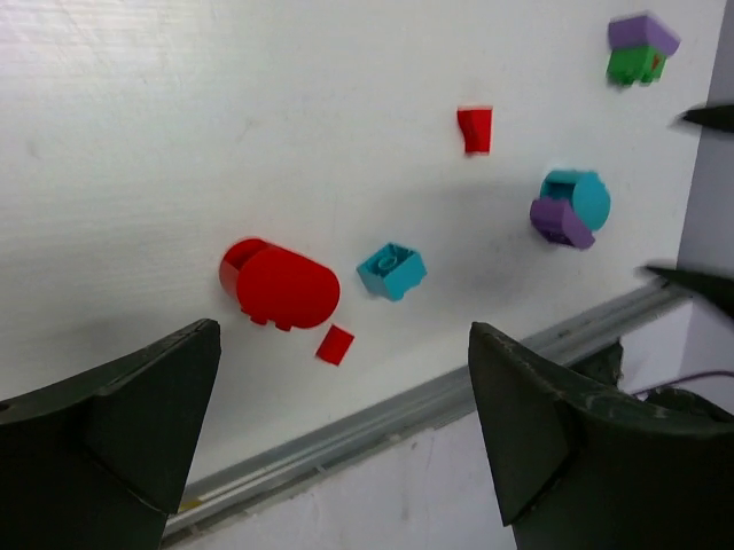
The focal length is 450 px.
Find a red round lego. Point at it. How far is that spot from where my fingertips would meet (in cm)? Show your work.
Where the fingertips would meet: pixel (342, 330), depth ≈ 14.9 cm
Red round lego: pixel (281, 287), depth ≈ 24.1 cm
Forward = object depth - fingertip depth = 24.1 - 14.9 = 9.2 cm
Right of the fingertips ≈ -3.6 cm
Down from the fingertips ≈ -1.3 cm
Distance = sqrt(forward^2 + right^2 + down^2) = sqrt(9.2^2 + (-3.6)^2 + (-1.3)^2) = 10.0 cm
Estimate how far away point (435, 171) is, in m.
0.319
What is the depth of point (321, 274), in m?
0.253
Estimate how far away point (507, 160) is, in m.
0.357
